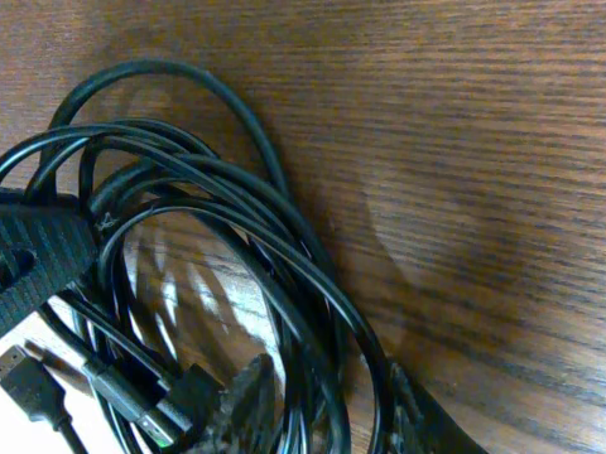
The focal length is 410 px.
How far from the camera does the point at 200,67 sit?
111mm

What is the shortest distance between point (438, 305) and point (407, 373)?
0.02 metres

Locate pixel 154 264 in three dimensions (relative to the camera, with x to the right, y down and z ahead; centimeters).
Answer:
(-4.7, 1.2, 13.4)

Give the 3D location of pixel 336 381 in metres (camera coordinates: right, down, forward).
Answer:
(0.008, 0.037, 0.097)

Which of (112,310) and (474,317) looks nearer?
(474,317)

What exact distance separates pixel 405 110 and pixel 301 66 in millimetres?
28

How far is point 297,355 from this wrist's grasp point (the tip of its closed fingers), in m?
0.01

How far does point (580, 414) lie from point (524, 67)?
0.07 m

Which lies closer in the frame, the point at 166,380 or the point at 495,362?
the point at 495,362

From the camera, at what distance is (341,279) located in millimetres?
100

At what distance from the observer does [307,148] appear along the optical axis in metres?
0.10

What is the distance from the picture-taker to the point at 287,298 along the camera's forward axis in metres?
0.09

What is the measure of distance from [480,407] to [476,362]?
11 millimetres

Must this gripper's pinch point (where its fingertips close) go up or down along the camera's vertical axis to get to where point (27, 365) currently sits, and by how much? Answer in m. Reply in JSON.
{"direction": "down", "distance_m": 0.022}

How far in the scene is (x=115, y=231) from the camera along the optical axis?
11.9cm

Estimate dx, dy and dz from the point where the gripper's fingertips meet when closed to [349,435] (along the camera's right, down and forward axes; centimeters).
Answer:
(0.5, 1.7, 0.6)

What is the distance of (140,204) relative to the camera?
11.4 centimetres

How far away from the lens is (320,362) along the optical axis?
9.5 centimetres

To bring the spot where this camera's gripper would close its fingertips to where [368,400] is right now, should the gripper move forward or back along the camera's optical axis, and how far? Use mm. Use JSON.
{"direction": "back", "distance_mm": 25}

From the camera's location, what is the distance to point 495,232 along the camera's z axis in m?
0.08

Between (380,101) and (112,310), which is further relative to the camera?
(112,310)

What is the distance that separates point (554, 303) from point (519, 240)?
0.01 m

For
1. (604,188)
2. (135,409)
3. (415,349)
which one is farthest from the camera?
(135,409)

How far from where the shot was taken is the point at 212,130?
0.374 feet

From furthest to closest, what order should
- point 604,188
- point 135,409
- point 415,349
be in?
point 135,409 > point 415,349 > point 604,188

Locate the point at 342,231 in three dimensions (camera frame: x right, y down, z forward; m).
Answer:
(0.010, 0.001, 0.098)

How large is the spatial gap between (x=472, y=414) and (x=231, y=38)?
10.8 cm
